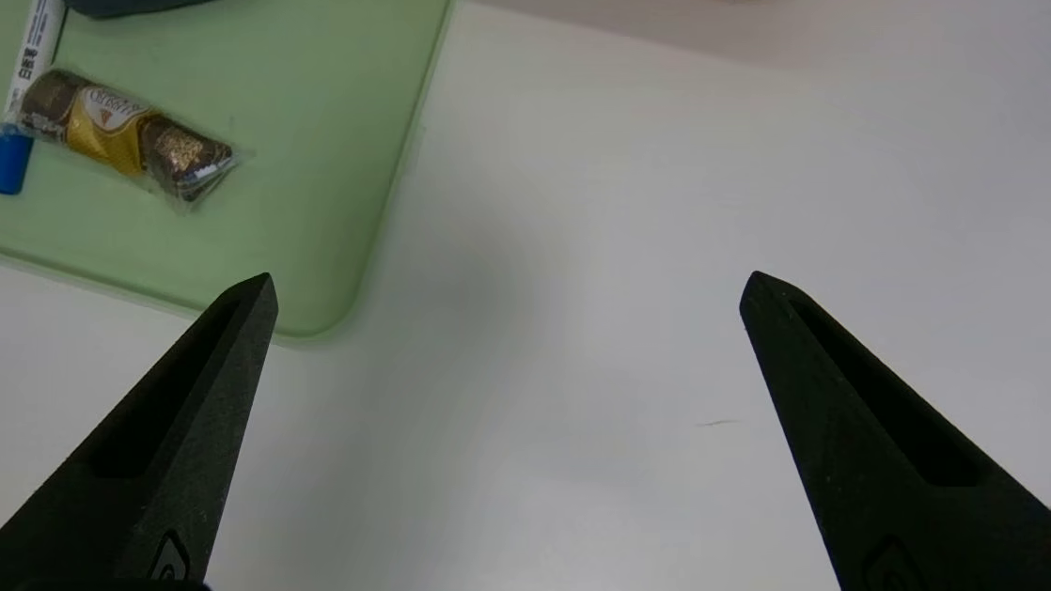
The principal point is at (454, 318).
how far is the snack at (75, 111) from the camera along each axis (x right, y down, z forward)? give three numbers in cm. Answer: (-20.3, -11.1, 32.4)
